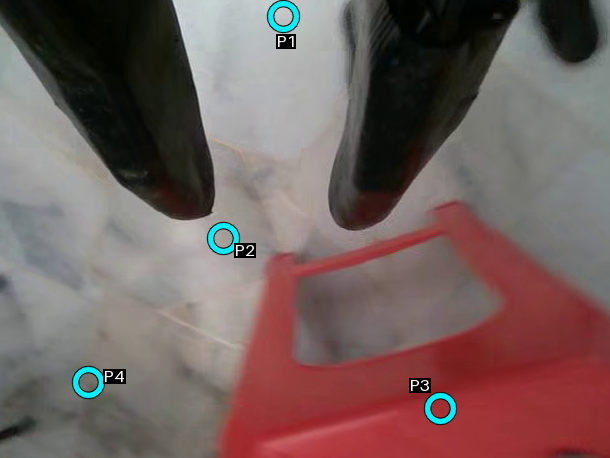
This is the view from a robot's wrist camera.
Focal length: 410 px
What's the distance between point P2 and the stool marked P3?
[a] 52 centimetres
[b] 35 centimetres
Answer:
[a] 52 centimetres
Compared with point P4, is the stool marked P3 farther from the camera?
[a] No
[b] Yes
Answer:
[a] No
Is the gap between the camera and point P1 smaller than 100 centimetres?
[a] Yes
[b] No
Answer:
[a] Yes
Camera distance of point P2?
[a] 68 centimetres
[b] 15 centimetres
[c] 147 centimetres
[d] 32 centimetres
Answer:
[a] 68 centimetres
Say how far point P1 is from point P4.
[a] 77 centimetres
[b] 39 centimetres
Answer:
[a] 77 centimetres
